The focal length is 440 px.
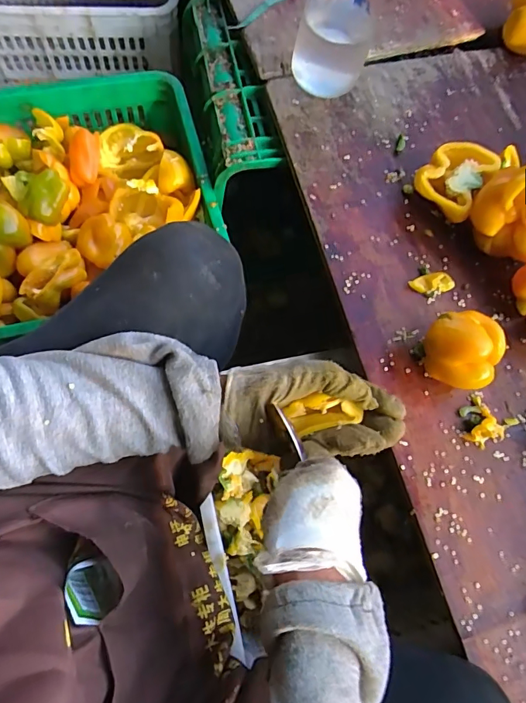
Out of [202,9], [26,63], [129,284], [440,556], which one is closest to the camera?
[129,284]

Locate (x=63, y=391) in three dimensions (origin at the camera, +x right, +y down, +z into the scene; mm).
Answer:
(-151, 30, 328)

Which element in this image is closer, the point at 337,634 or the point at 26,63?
the point at 337,634

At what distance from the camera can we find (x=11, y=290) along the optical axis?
0.579m

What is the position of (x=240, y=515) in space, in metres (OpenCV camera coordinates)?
(-0.029, 0.208, 0.549)

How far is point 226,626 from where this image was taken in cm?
43.4

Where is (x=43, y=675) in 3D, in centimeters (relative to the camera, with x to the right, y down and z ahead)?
(-10.4, 15.3, 19.9)

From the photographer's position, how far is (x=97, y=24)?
0.702m

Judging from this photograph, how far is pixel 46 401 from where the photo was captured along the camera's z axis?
0.320 metres

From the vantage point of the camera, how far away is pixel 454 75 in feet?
2.115

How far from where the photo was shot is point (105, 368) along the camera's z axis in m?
0.350

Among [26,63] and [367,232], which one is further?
[26,63]

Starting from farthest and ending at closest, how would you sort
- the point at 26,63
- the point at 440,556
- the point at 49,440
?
1. the point at 26,63
2. the point at 440,556
3. the point at 49,440

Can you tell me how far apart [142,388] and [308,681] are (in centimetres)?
22.5

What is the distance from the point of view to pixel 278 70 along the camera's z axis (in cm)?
61.4

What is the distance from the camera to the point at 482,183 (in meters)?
0.533

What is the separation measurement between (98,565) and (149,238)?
0.932 feet

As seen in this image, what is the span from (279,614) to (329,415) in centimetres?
17.5

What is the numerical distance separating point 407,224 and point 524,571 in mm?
412

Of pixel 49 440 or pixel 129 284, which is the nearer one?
pixel 49 440

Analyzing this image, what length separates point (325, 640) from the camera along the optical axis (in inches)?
9.87

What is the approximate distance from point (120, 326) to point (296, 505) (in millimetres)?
207

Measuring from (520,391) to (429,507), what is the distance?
0.177 m
